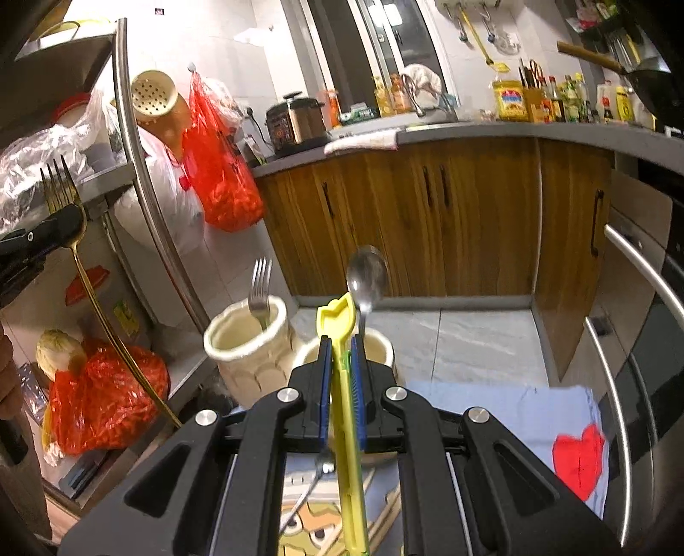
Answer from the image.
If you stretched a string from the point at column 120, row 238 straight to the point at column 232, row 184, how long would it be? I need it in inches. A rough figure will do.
18 inches
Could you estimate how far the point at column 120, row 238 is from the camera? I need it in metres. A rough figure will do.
0.57 metres
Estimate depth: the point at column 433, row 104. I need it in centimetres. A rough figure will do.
101 centimetres
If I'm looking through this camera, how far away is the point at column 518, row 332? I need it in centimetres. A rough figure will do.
89 centimetres
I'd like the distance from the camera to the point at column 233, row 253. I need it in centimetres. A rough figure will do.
105 centimetres
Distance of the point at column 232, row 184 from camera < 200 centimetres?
yes
